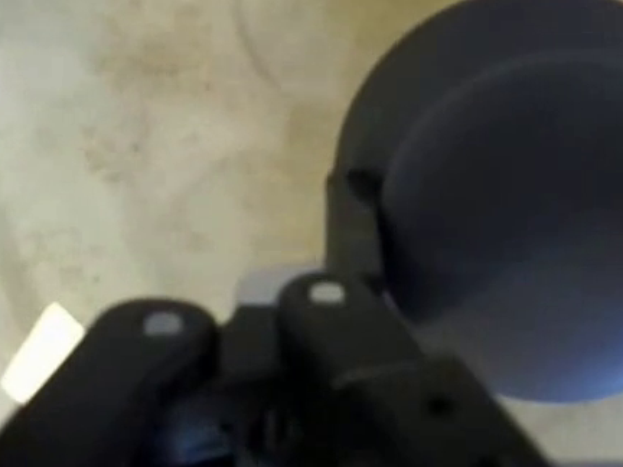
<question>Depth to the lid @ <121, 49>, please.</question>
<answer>Roughly 26.3 centimetres</answer>
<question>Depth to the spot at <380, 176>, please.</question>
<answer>Roughly 15.6 centimetres</answer>
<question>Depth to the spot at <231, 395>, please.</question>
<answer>Roughly 11.7 centimetres</answer>
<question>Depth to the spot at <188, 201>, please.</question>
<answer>Roughly 27.4 centimetres</answer>
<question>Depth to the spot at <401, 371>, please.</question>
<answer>Roughly 10.3 centimetres</answer>
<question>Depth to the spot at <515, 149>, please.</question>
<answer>Roughly 14.5 centimetres</answer>
